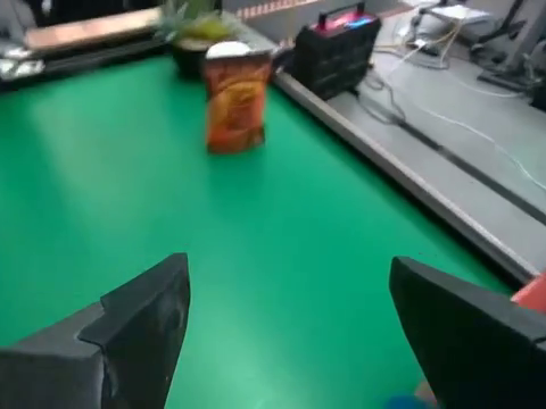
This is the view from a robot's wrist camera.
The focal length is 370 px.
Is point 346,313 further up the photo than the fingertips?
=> No.
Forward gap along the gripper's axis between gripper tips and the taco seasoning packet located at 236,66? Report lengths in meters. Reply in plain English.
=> The axial distance from the jaws to the taco seasoning packet located at 236,66 is 0.322 meters.
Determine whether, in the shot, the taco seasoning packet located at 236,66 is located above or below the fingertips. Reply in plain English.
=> In the shot, the taco seasoning packet located at 236,66 is above the fingertips.
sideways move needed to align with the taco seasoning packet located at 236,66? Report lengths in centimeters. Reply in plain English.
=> The lateral offset of the taco seasoning packet located at 236,66 from the gripper fingertips is 3.5 centimeters left.
